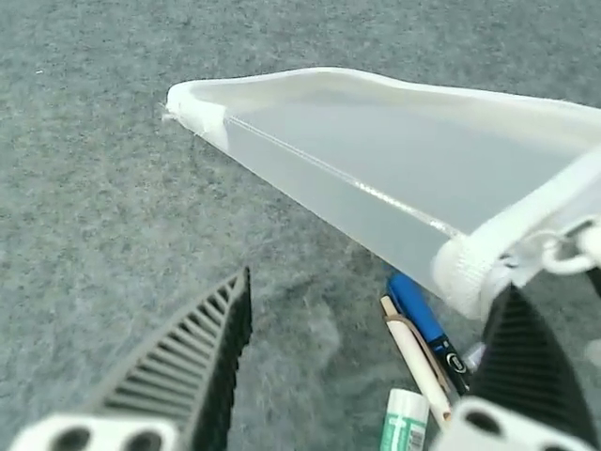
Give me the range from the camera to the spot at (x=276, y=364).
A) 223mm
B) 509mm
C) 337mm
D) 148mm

A)

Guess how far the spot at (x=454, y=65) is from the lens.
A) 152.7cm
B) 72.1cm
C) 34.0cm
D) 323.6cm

C)

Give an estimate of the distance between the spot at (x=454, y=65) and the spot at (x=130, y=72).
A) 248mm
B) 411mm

A)

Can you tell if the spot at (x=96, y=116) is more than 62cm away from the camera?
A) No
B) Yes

A)

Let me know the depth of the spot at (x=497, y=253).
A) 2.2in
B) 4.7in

B)

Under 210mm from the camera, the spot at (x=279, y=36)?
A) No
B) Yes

A)

